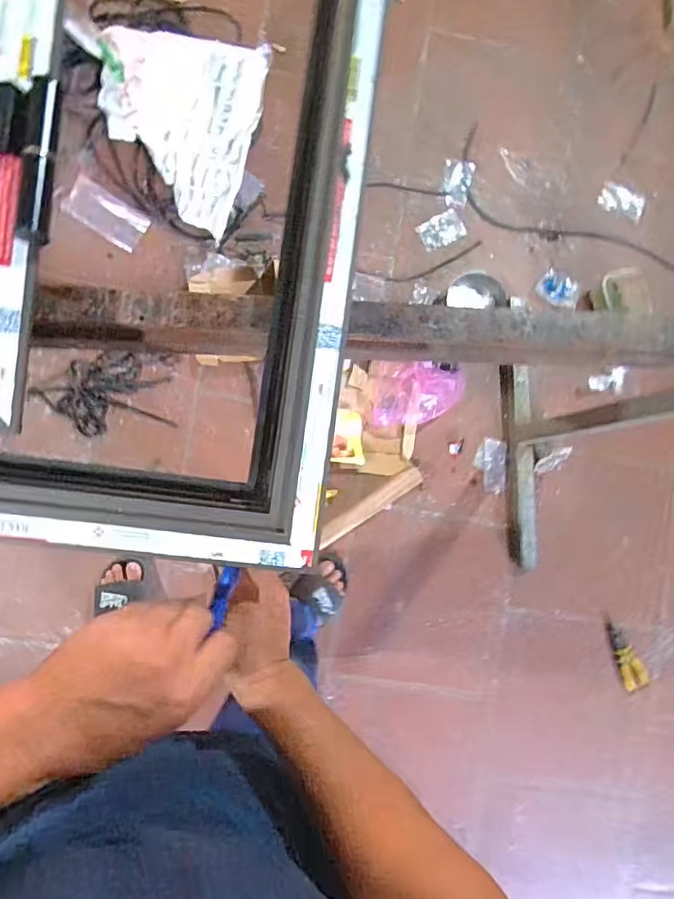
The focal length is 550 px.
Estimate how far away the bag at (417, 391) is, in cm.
127.5
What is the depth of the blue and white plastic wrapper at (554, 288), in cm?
133.8
